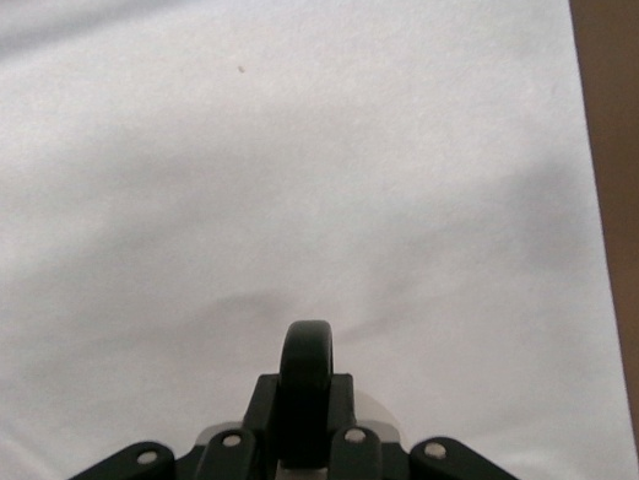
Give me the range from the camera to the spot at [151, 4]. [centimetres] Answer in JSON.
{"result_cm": 20}
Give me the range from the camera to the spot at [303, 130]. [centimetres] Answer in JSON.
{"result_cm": 22}
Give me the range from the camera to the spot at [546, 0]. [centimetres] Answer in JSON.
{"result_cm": 20}
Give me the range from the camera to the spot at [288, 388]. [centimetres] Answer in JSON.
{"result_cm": 14}
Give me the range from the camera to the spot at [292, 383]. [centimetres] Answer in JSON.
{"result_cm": 14}
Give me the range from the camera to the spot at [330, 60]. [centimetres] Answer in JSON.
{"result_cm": 21}
